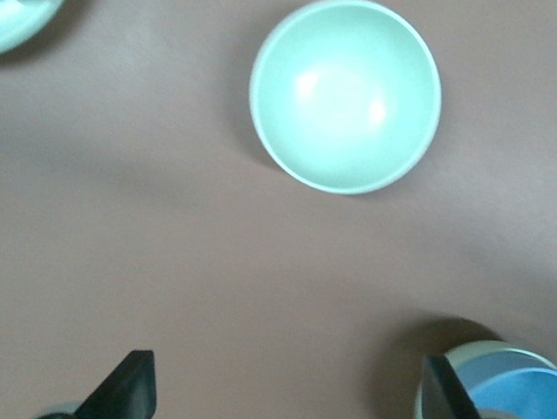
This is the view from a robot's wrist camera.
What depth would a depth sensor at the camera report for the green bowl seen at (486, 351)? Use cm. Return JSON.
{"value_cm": 36.0}
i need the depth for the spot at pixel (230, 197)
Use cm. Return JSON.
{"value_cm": 38.7}
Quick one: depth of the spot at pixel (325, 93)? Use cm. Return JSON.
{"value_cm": 36.0}
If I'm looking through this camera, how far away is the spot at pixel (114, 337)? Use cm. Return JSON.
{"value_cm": 40.8}
